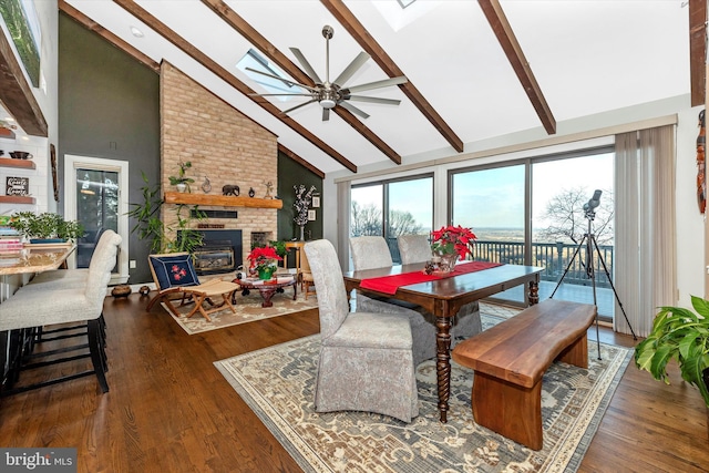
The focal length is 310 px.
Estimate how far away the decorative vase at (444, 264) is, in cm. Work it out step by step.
Edge pixels: (431, 261), (456, 261)
Actual span ≈ 20.9 cm
Span in the image = 456 - 431 = 25 px
Depth = focal length × actual span / span in the image = 310 × 20.9 / 25 = 259.2 cm
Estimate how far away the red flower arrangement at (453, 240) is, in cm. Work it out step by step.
Edge pixels: (430, 237), (477, 237)
Actual span ≈ 38.3 cm
Span in the image = 477 - 430 = 47 px
Depth = focal length × actual span / span in the image = 310 × 38.3 / 47 = 252.6 cm
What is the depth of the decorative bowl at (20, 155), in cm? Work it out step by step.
Edge pixels: (9, 153), (32, 156)
Actual span ≈ 23.6 cm
Span in the image = √((32 - 9)² + (156 - 153)²) = 23 px
Depth = focal length × actual span / span in the image = 310 × 23.6 / 23 = 318.1 cm
